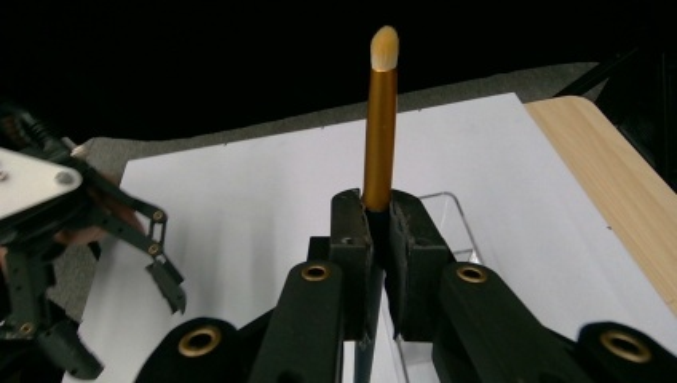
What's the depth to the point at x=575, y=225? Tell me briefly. Around 32.7 cm.
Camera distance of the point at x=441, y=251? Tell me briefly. It's about 7.3 cm away.
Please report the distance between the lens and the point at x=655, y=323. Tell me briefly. It's roughly 27.2 cm from the lens.
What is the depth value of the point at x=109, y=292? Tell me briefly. Its depth is about 33.7 cm.
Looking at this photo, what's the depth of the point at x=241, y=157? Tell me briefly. Approximately 42.2 cm.
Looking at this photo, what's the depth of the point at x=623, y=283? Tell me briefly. The point at x=623, y=283 sits about 29.2 cm away.
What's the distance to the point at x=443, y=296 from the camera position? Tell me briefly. About 6.9 cm.
